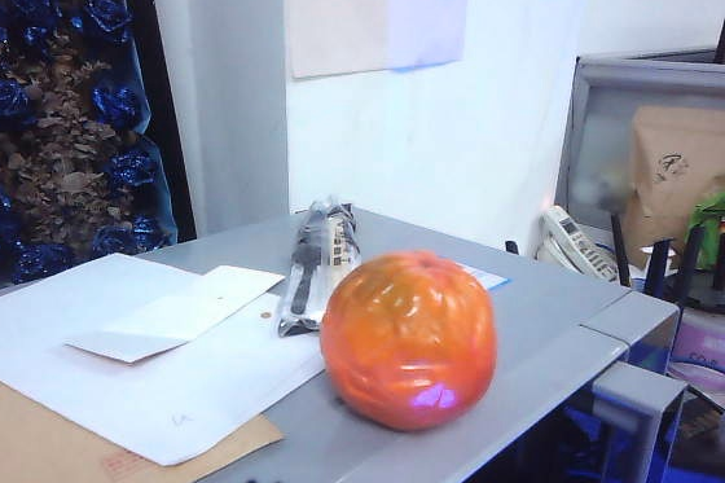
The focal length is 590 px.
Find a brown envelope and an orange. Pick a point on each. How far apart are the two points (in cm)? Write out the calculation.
Brown envelope: at (1, 464), depth ≈ 23.9 cm
Orange: at (408, 339), depth ≈ 23.1 cm
Offset in the image plane ≈ 17.1 cm
Depth offset = 23.9 - 23.1 = 0.8 cm
Straight-line distance = √(offset in the image plane² + depth offset²) = √(17.1² + 0.8²) = 17.1 cm
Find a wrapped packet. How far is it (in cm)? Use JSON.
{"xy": [317, 262], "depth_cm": 42.5}
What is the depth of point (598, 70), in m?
1.120
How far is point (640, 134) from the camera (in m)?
1.016
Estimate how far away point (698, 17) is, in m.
1.555
